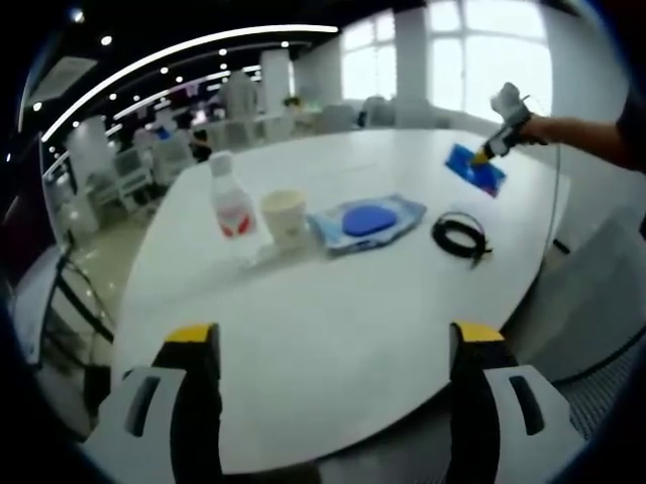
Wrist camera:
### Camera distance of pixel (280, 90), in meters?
about 4.403 meters

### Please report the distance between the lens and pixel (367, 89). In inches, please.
about 127.5 inches

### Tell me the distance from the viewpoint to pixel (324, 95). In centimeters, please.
about 441.1 centimeters

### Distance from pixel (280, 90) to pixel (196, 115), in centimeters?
about 298.1 centimeters

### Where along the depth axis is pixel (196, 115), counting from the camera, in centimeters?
about 227.2 centimeters

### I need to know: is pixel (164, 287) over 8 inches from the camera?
yep

